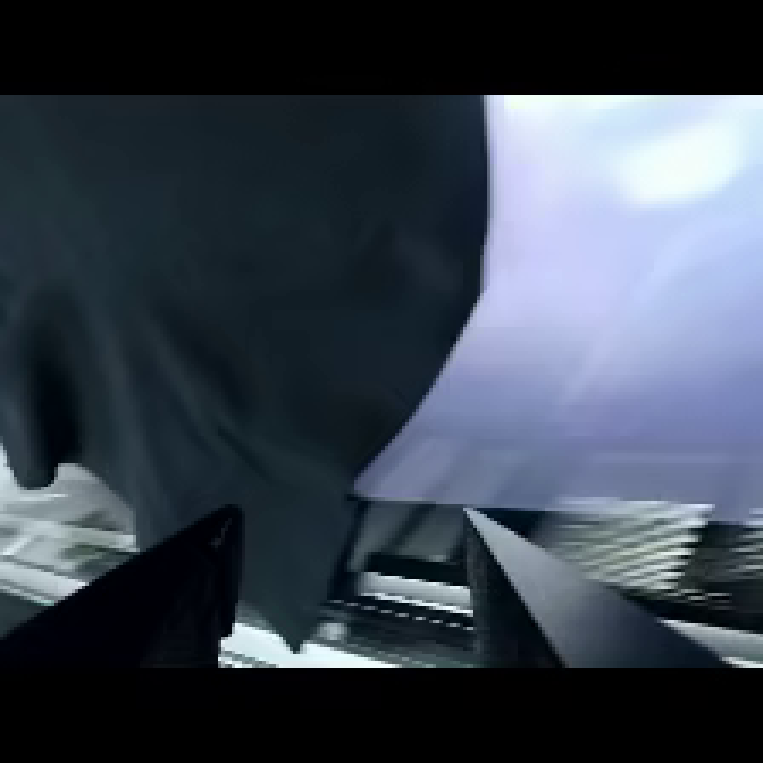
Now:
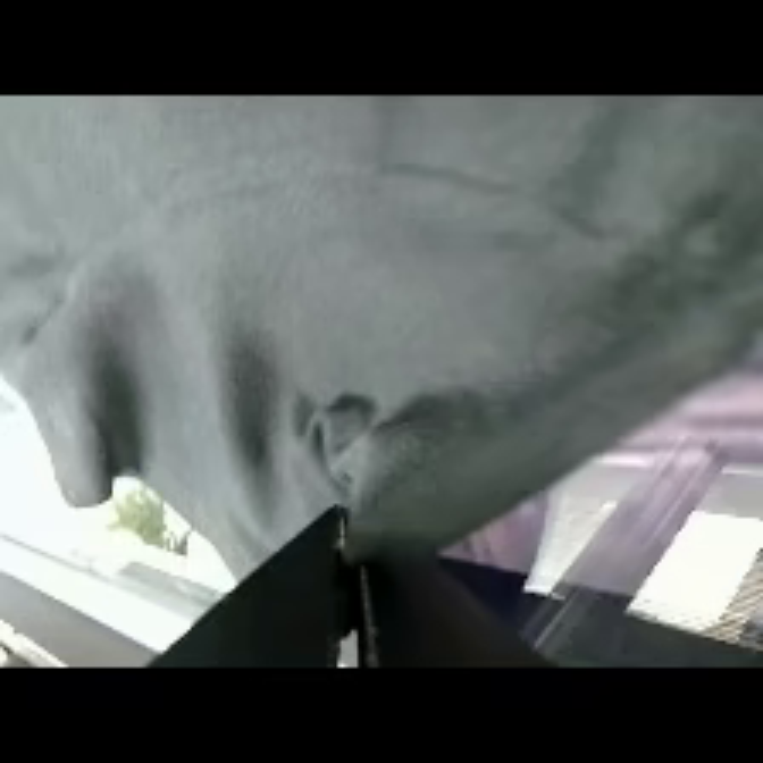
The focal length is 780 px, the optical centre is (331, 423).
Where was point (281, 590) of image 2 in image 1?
on the gripper
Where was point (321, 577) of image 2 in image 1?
on the gripper
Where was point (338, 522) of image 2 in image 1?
on the gripper
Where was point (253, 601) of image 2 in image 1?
on the gripper
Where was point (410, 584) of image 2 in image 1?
on the gripper
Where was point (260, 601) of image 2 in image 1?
on the gripper
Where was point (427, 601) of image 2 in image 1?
on the gripper
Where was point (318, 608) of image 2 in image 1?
on the gripper
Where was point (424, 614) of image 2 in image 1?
on the gripper
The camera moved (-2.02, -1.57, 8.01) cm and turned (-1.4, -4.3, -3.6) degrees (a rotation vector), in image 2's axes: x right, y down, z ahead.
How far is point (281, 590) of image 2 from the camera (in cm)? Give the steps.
In image 1: it moves with the camera, so can't triangulate
Estimated depth ≈ 12.0 cm
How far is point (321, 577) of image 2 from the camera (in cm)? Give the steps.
In image 1: it moves with the camera, so can't triangulate
Estimated depth ≈ 12.6 cm
